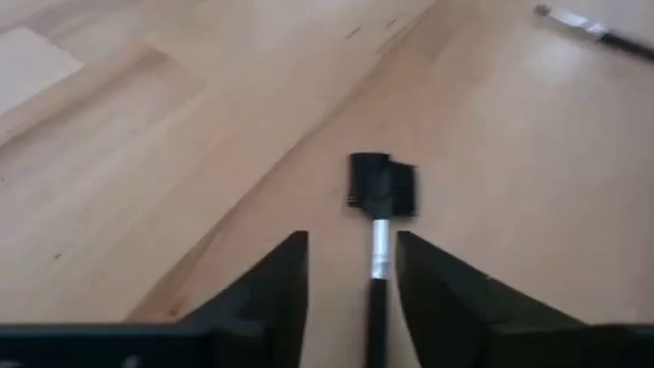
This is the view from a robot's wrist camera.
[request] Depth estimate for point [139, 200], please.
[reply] about 12.5 cm
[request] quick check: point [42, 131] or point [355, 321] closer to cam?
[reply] point [355, 321]
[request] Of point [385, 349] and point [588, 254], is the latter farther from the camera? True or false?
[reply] true
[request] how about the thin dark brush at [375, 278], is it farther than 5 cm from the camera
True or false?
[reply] true
